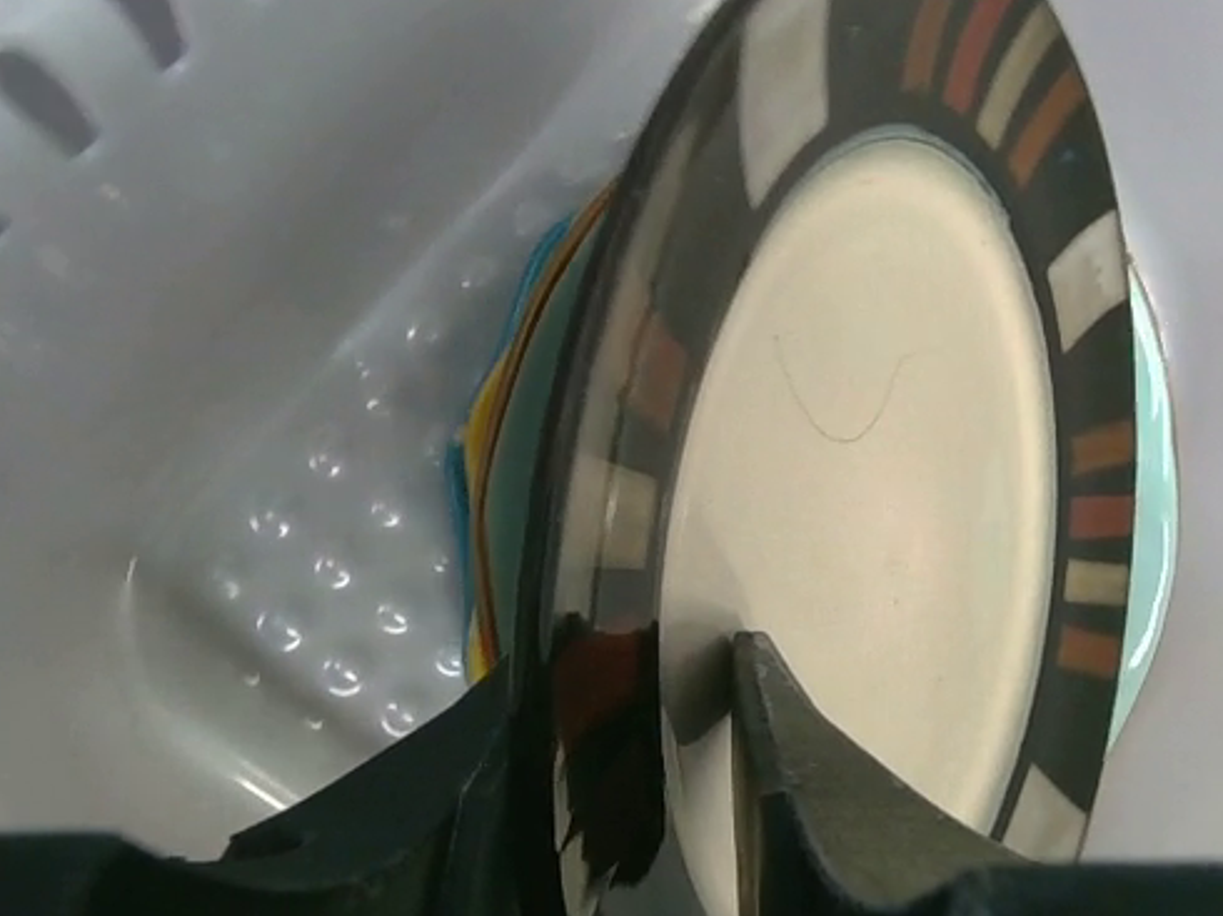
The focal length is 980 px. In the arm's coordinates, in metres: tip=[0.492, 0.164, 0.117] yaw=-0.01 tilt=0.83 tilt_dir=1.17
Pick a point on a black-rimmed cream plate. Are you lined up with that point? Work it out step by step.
Black-rimmed cream plate: pixel (842, 433)
Where the gripper would land if lowered vertically: (651, 650)
Offset right in the image ≈ 0.032 m
Offset up in the image ≈ 0.032 m
Image right, in the arm's axes = (cos(yaw), sin(yaw)) = (cos(-0.01), sin(-0.01)) = (1.000, -0.010)
Image up, in the arm's axes = (-sin(yaw), cos(yaw)) = (0.010, 1.000)
Move = offset right × image right + offset up × image up = 0.032 × (1.000, -0.010) + 0.032 × (0.010, 1.000) = (0.032, 0.032) m
Target = tip + move = (0.492, 0.164) + (0.032, 0.032) = (0.524, 0.196) m
Distance to move = √(0.032² + 0.032²) = 0.045 m
Lined up (within 0.02 m)? 0.045 ≥ 0.02, so no
